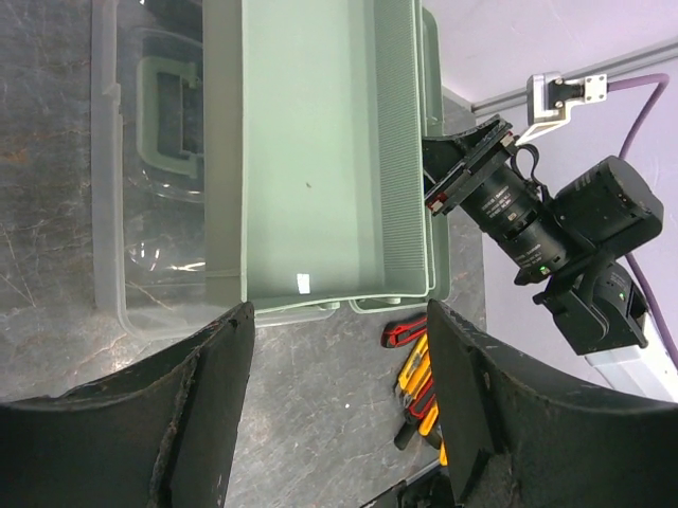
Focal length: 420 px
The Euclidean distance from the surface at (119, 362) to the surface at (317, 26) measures 13.2 inches.
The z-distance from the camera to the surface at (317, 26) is 12.4 inches.
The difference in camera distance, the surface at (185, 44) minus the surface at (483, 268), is -19.9 inches.
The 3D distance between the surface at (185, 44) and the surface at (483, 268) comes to 29.3 inches.
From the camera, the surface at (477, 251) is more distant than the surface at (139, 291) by 20.7 inches.
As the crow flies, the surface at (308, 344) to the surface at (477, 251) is 20.5 inches.
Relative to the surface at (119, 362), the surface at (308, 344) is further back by 6.6 inches.
